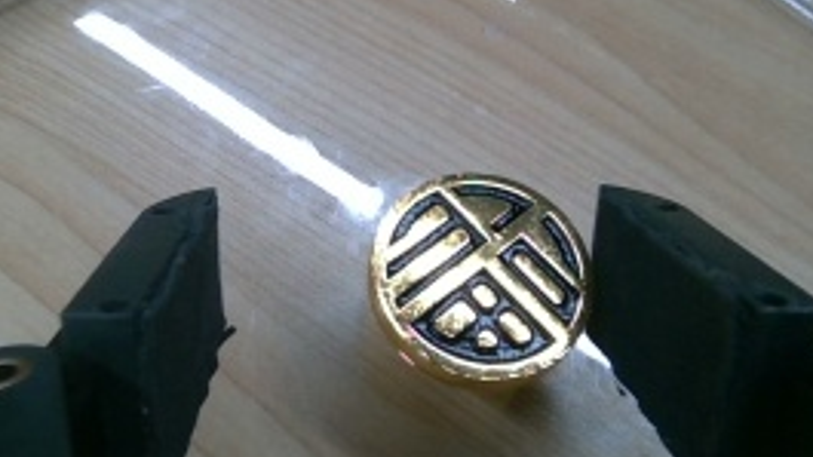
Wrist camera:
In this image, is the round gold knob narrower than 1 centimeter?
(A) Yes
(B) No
B
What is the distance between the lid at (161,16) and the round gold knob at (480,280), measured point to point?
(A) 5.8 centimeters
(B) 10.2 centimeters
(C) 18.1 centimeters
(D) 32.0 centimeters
B
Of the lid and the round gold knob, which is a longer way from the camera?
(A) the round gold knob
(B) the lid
B
